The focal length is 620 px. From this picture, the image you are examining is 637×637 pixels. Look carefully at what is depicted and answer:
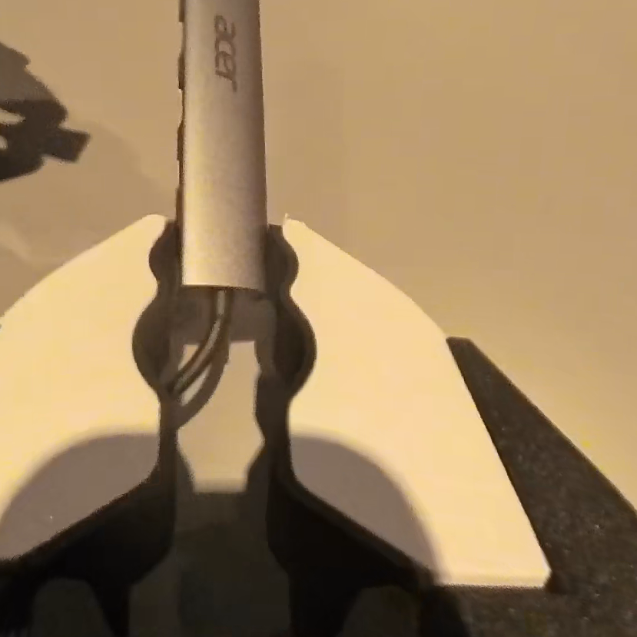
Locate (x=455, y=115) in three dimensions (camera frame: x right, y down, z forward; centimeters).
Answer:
(4.2, -6.6, 20.1)

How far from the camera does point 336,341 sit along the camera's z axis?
92 millimetres

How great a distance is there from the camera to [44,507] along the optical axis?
0.065m

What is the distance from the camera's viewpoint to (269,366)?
0.172 meters

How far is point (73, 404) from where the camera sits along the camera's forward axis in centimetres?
7.6

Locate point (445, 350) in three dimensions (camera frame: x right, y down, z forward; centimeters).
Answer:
(1.7, 0.4, 9.4)

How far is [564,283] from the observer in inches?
7.11

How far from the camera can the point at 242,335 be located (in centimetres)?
17.5

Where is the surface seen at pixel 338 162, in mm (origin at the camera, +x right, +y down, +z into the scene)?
(5, -50, 195)

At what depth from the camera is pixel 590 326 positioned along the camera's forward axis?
0.577 feet

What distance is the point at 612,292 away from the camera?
0.180m

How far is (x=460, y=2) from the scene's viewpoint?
0.714 feet
